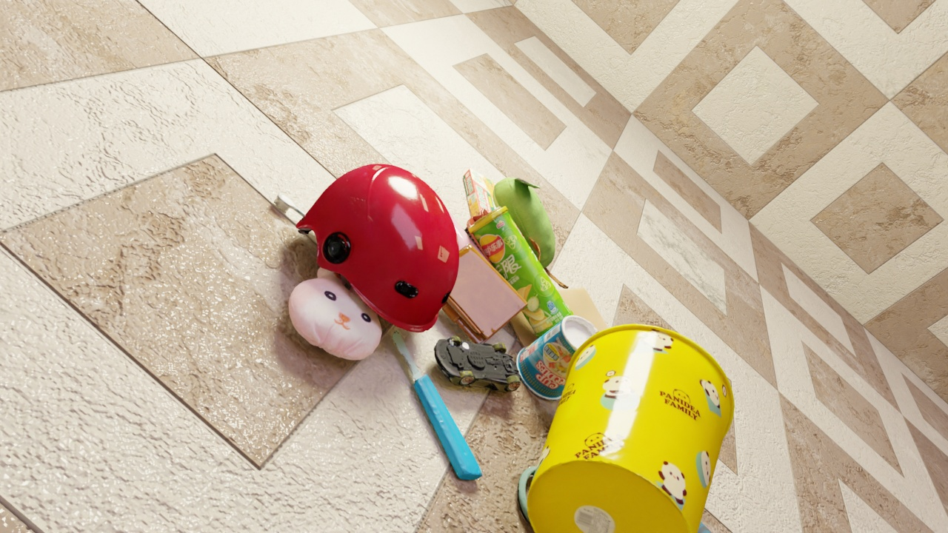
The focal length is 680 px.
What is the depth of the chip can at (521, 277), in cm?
109.2
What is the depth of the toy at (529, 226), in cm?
122.1
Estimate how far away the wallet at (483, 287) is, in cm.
100.4
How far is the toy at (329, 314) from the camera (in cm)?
83.9
